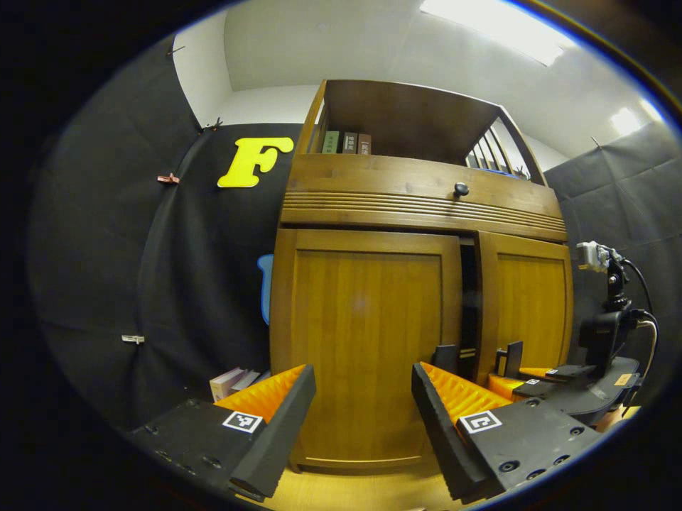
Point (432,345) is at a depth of 280 millimeters.
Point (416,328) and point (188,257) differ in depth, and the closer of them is point (416,328).
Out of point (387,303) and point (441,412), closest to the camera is point (441,412).
